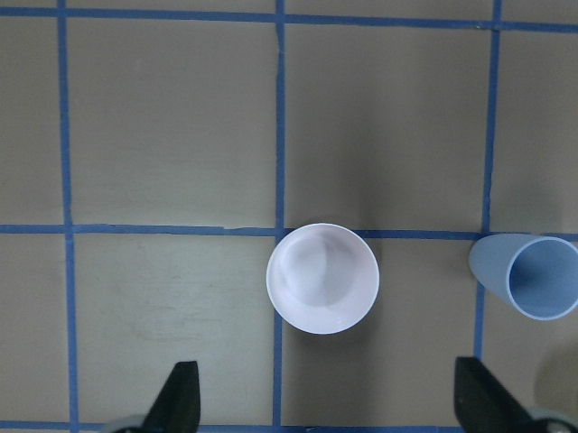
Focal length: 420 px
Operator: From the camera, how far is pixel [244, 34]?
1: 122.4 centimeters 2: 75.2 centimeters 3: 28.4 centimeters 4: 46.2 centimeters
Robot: 4
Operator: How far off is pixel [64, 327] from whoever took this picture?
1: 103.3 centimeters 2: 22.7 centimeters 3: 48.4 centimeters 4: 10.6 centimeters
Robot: 3
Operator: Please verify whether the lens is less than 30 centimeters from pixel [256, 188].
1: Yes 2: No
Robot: 2
